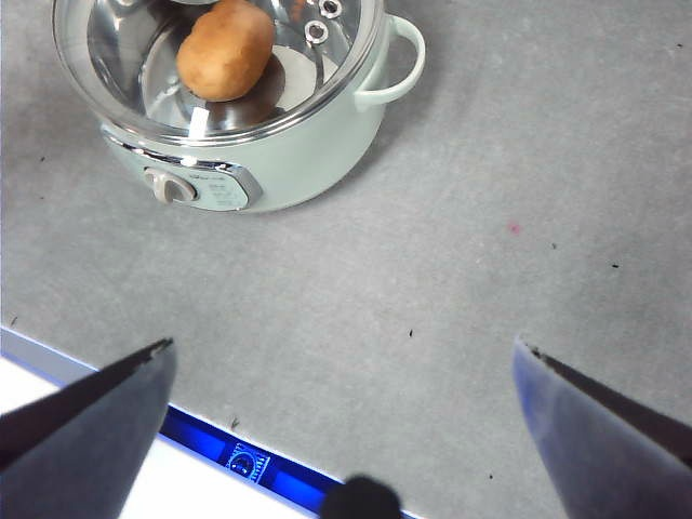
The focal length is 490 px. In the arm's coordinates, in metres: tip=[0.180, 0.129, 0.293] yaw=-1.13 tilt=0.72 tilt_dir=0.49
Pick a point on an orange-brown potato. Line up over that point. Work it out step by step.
Orange-brown potato: pixel (224, 49)
Going straight down, the gripper lands at: (364, 406)
Gap right in the image ≈ -0.108 m
Gap up in the image ≈ 0.259 m
Image right, in the arm's axes = (cos(yaw), sin(yaw)) = (cos(-1.13), sin(-1.13)) = (0.427, -0.904)
Image up, in the arm's axes = (-sin(yaw), cos(yaw)) = (0.904, 0.427)
Move = gap right × image right + gap up × image up = -0.108 × (0.427, -0.904) + 0.259 × (0.904, 0.427) = (0.188, 0.208) m
New position = tip + move = (0.180, 0.129) + (0.188, 0.208) = (0.368, 0.337) m
Distance to move = √(0.188² + 0.208²) = 0.280 m
Lined up before moving (within 0.02 m)? 0.280 ≥ 0.02, so no
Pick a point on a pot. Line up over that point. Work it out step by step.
Pot: pixel (314, 162)
Going straight down, the gripper lands at: (364, 406)
Gap right in the image ≈ -0.039 m
Gap up in the image ≈ 0.178 m
Image right, in the arm's axes = (cos(yaw), sin(yaw)) = (cos(-1.13), sin(-1.13)) = (0.427, -0.904)
Image up, in the arm's axes = (-sin(yaw), cos(yaw)) = (0.904, 0.427)
Move = gap right × image right + gap up × image up = -0.039 × (0.427, -0.904) + 0.178 × (0.904, 0.427) = (0.144, 0.111) m
New position = tip + move = (0.180, 0.129) + (0.144, 0.111) = (0.324, 0.240) m
Distance to move = √(0.144² + 0.111²) = 0.182 m
Lined up before moving (within 0.02 m)? 0.182 ≥ 0.02, so no
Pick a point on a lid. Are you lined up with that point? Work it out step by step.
Lid: pixel (108, 66)
Going straight down, the gripper lands at: (364, 406)
Gap right in the image ≈ -0.189 m
Gap up in the image ≈ 0.234 m
Image right, in the arm's axes = (cos(yaw), sin(yaw)) = (cos(-1.13), sin(-1.13)) = (0.427, -0.904)
Image up, in the arm's axes = (-sin(yaw), cos(yaw)) = (0.904, 0.427)
Move = gap right × image right + gap up × image up = -0.189 × (0.427, -0.904) + 0.234 × (0.904, 0.427) = (0.131, 0.271) m
New position = tip + move = (0.180, 0.129) + (0.131, 0.271) = (0.311, 0.400) m
Distance to move = √(0.131² + 0.271²) = 0.301 m
Lined up (within 0.02 m)? 0.301 ≥ 0.02, so no
